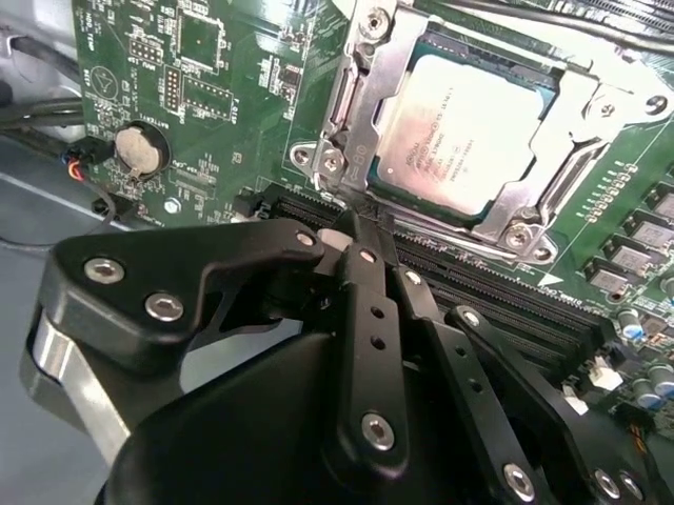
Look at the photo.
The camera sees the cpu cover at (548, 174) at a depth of 5.1 in.
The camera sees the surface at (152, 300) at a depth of 2.7 in.
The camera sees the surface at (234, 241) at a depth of 3.7 in.
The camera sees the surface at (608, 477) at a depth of 3.1 in.
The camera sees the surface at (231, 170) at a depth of 6.6 in.
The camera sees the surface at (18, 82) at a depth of 7.7 in.
